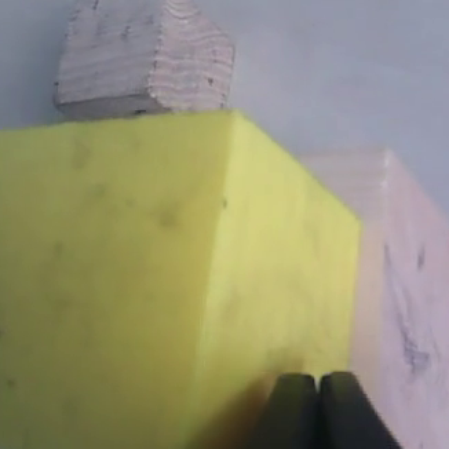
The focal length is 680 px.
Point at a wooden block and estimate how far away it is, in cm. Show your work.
Pixel: (143, 51)
Endpoints: (62, 55), (230, 41)
Size in pixels = sqrt((230 - 62)**2 + (55 - 41)**2) = 169 px
Physical size ~ 7.1 cm
Depth = focal length * physical size / size in pixels = 680 * 7.1 / 169 = 28.6 cm
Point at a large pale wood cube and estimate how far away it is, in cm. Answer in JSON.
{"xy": [408, 302], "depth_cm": 17.6}
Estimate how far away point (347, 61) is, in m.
0.279
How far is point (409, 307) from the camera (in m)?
0.177
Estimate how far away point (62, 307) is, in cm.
11.7
